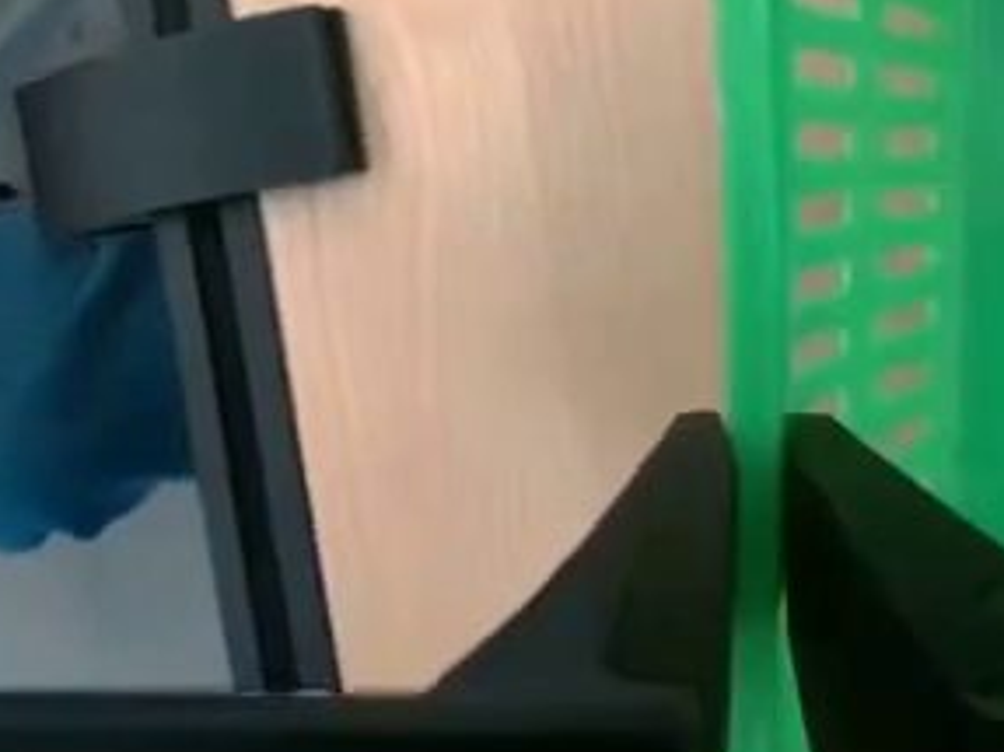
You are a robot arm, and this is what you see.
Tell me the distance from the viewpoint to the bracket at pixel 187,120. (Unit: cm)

Approximately 16.9 centimetres.

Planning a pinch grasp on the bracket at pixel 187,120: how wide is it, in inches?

I'd put it at 1.0 inches.

